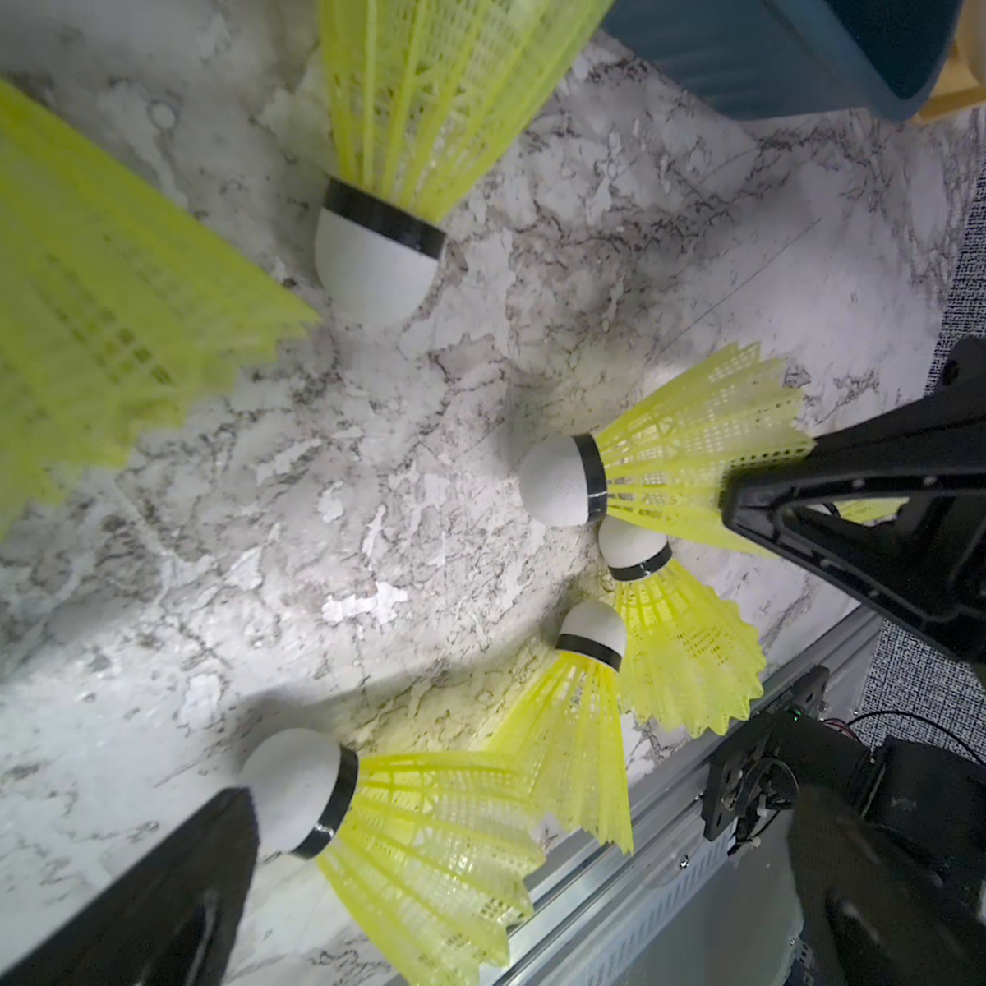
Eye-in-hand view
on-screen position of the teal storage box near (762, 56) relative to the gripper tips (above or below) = above
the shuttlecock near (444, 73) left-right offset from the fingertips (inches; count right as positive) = -0.5
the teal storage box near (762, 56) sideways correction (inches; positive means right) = 2.7
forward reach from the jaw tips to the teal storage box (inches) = 4.9
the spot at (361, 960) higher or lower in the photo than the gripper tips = lower
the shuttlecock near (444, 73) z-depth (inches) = 3.9
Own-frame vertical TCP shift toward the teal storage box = up
